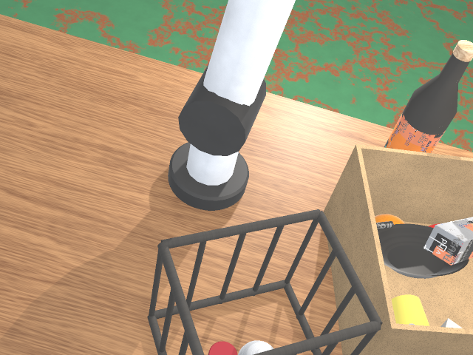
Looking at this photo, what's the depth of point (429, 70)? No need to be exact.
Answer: Approx. 99 inches
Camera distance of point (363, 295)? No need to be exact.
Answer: Approx. 28 inches
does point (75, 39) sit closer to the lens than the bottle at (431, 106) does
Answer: No
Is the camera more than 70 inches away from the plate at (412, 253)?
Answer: No
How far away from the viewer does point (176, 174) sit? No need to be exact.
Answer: Approx. 38 inches
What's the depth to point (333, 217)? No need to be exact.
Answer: Approx. 38 inches
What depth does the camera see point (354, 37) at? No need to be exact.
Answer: Approx. 101 inches
